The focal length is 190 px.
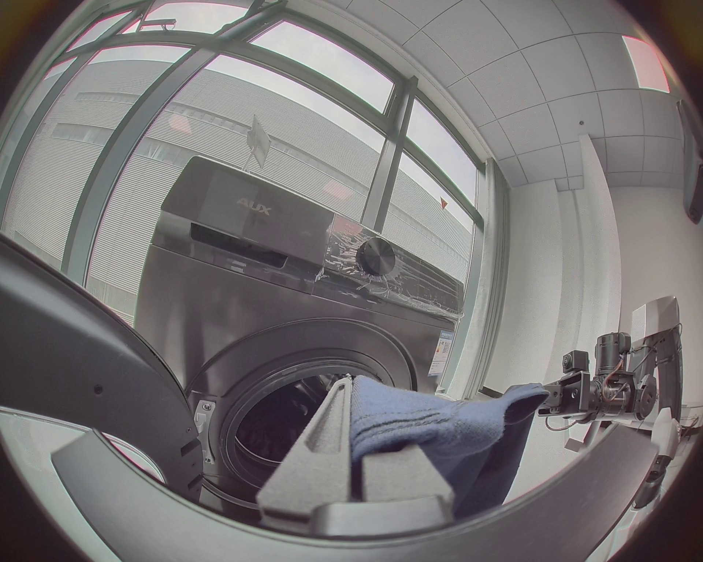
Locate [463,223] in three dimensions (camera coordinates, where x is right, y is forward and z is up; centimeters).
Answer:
(123.0, 185.9, 62.8)

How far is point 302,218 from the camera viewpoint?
0.778ft

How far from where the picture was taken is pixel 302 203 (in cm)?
23.9

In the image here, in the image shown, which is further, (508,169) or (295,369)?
(508,169)

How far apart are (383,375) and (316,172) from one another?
113.0 cm

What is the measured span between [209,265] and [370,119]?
5.035ft

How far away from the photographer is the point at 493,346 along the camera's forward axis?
73.87 inches

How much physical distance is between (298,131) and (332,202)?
0.514 meters

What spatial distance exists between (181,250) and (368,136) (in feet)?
4.912

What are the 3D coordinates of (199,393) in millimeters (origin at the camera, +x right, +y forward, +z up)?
(-202, 186, -151)

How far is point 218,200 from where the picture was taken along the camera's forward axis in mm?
183

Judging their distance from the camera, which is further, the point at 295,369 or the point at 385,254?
the point at 385,254

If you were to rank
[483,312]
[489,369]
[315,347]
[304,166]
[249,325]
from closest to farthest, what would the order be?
[249,325]
[315,347]
[304,166]
[483,312]
[489,369]

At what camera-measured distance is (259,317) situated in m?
0.221

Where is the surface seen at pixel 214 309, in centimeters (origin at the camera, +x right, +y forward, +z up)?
(-16.2, 19.4, -3.5)

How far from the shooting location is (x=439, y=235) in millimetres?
1612

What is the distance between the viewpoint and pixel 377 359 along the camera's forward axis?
322 mm

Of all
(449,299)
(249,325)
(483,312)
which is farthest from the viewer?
(483,312)

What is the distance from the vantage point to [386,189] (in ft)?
3.640

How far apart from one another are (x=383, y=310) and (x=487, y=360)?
7.613 ft

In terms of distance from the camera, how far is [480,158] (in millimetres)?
1939

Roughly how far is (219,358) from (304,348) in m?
0.116

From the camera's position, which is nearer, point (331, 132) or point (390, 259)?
point (390, 259)
